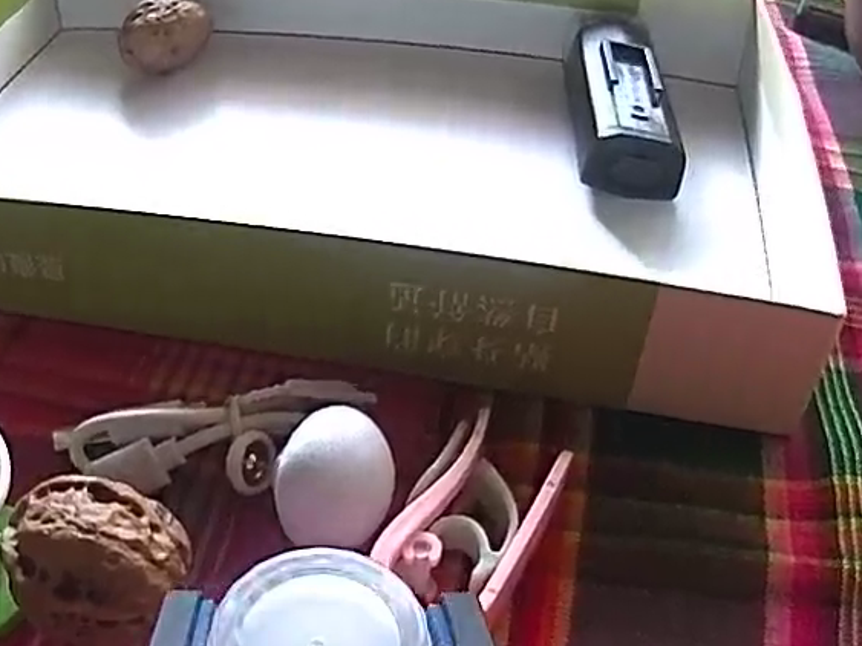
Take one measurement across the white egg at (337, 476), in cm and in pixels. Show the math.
Actual size ≈ 2.0 cm
Opposite edges: (274, 471), (393, 481)
Size in the image = √((393 - 274)² + (481 - 471)²) = 119 px
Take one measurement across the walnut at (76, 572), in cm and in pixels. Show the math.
Actual size ≈ 2.8 cm
Opposite edges: (35, 623), (141, 492)
Size in the image = √((141 - 35)² + (623 - 492)²) = 169 px
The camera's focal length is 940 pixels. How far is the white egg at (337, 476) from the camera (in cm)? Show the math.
Depth = focal length × actual size / size in the image = 940 × 2.0 / 119 = 15.8 cm
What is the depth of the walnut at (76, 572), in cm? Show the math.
Depth = focal length × actual size / size in the image = 940 × 2.8 / 169 = 15.6 cm
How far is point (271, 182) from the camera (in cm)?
24.5
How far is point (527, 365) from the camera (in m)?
0.186
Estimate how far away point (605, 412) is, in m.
0.187
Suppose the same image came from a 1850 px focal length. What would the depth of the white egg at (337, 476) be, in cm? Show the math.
Depth = focal length × actual size / size in the image = 1850 × 2.0 / 119 = 31.1 cm
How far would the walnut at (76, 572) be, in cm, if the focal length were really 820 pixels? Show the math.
Depth = focal length × actual size / size in the image = 820 × 2.8 / 169 = 13.6 cm
